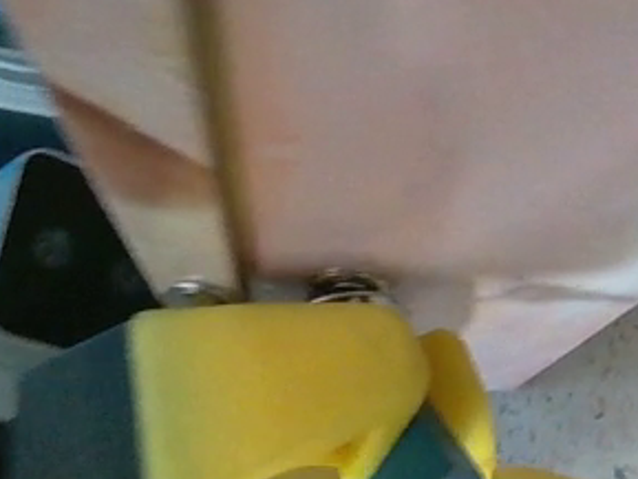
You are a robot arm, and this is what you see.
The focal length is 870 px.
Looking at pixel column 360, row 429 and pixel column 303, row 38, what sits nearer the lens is pixel column 303, row 38.
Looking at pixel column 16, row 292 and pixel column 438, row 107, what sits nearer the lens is pixel column 438, row 107.
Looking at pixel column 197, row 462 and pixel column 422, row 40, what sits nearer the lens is pixel column 422, row 40.
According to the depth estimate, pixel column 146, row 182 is 3.9 inches from the camera.
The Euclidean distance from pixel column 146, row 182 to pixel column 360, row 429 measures 1.6 inches.
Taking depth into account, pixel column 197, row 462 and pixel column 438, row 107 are 2.1 inches apart.
